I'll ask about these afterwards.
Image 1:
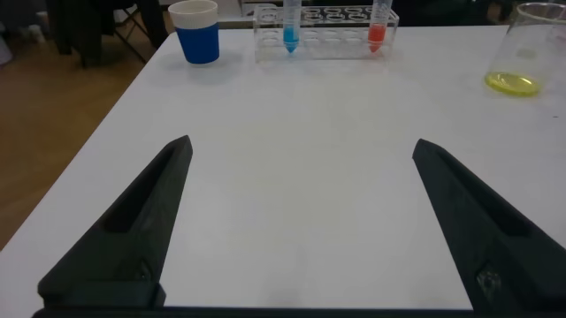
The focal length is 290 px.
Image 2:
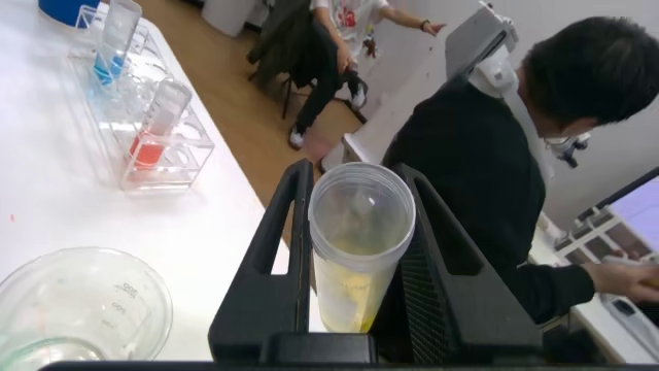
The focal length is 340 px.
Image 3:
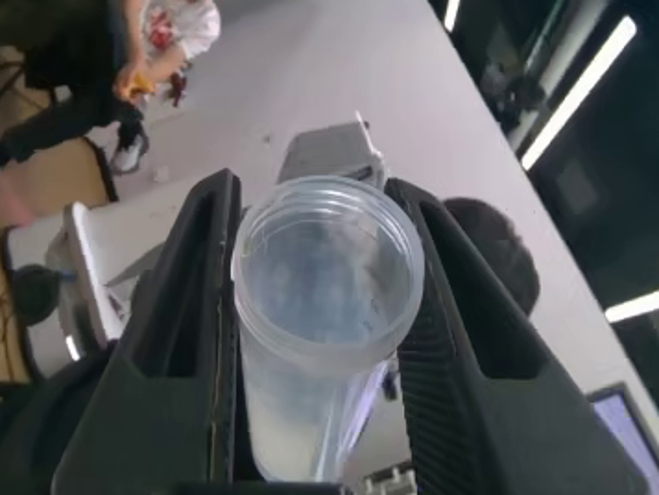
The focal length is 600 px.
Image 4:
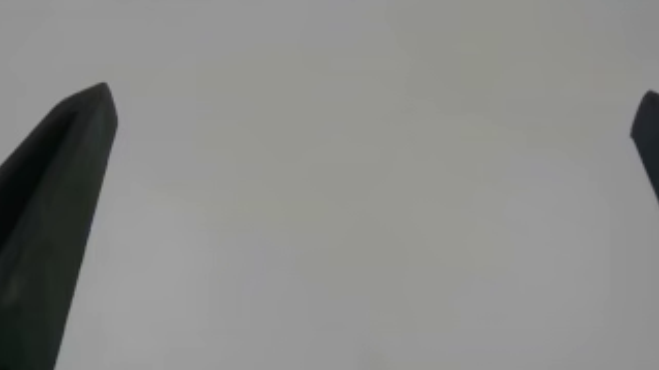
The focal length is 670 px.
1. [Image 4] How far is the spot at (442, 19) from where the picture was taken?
38.8cm
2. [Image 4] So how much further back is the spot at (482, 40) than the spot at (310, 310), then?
11.6cm
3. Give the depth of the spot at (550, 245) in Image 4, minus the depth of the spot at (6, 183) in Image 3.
-186.2cm
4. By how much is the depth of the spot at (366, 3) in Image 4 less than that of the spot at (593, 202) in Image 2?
194.9cm
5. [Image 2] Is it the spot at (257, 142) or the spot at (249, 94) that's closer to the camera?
The spot at (257, 142)
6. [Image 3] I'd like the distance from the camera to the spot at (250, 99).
344.0cm
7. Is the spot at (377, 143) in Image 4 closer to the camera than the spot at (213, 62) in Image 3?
Yes
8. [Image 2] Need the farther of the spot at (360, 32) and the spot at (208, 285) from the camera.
The spot at (360, 32)
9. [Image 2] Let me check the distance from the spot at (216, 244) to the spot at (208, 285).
5.5cm
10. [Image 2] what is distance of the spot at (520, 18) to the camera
262.6cm
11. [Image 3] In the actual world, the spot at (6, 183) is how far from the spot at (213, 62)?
170.5cm
